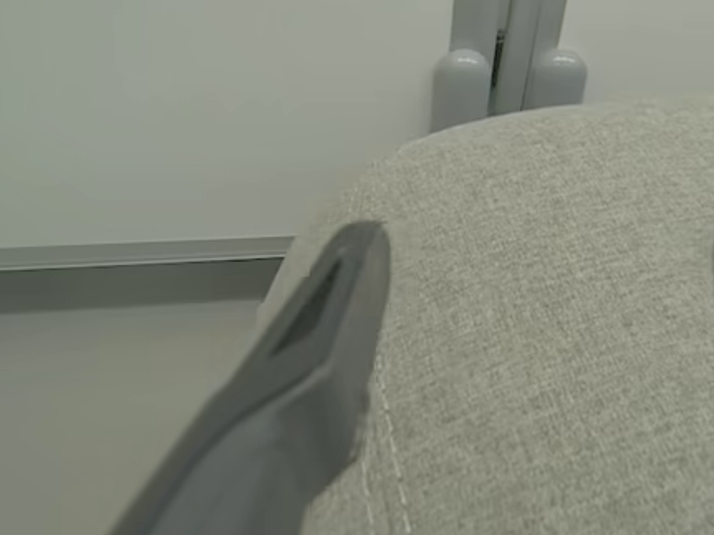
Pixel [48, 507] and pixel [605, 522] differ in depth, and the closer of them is pixel [605, 522].
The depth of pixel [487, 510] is 170 millimetres.
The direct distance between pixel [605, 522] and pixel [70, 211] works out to 513 millimetres.
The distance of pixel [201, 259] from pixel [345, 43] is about 203 millimetres.
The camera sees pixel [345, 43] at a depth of 531 millimetres.
